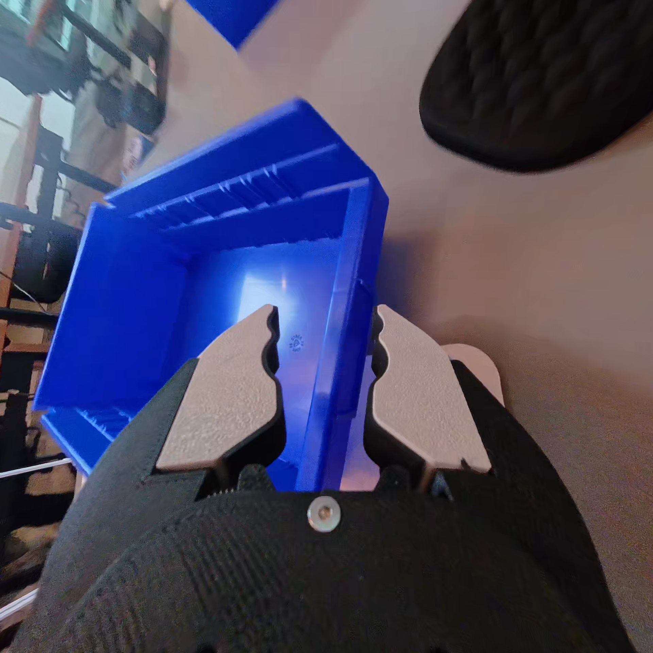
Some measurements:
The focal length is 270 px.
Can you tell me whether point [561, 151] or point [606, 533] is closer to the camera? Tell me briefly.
Point [606, 533] is in front.

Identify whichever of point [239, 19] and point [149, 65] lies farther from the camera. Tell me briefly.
Point [149, 65].

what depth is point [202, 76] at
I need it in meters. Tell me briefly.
Somewhere near 0.431 m.

